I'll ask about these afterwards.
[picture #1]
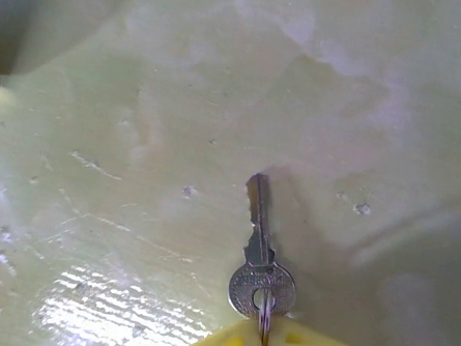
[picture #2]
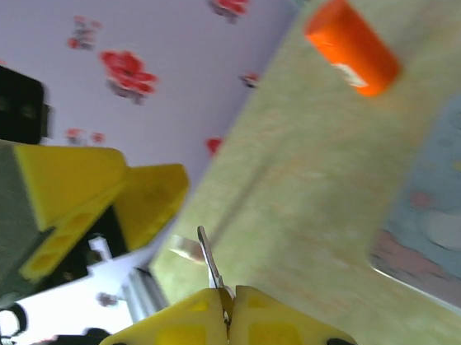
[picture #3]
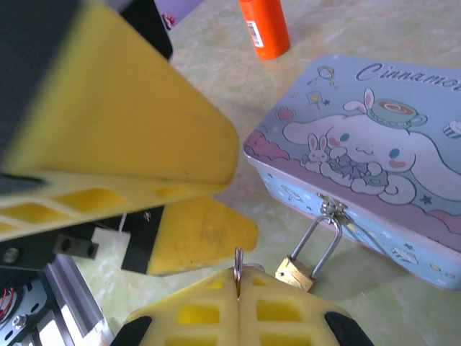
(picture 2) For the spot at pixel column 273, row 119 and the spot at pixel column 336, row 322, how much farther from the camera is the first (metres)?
0.269m.
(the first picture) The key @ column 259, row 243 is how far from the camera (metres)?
0.098m.
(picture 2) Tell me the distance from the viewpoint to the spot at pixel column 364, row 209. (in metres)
0.314m.
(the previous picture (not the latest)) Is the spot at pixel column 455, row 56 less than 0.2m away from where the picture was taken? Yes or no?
No.
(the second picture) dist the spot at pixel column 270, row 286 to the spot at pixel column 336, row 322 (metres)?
0.093m.
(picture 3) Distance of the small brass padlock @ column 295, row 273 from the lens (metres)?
0.215m.
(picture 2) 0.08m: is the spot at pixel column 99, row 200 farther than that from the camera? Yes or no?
Yes.
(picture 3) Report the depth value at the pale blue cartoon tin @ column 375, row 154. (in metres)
0.187m.
